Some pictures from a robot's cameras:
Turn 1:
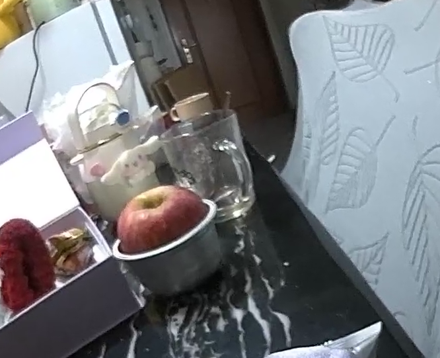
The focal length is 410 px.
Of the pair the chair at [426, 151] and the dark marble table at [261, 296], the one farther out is the chair.
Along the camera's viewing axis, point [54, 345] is 311 mm out.
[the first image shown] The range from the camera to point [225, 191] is 430 mm.
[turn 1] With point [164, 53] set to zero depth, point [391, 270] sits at -3406 mm.
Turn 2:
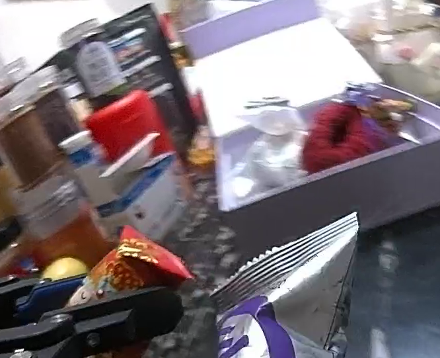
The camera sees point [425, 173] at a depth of 298 mm.
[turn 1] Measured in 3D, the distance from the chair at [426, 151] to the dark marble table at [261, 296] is 209 mm.
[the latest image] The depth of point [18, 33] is 632 mm.
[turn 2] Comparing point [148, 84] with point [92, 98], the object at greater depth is point [148, 84].
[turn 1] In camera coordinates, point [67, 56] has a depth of 1140 mm.
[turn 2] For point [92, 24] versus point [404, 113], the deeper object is point [92, 24].
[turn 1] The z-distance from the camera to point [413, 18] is 412 mm.
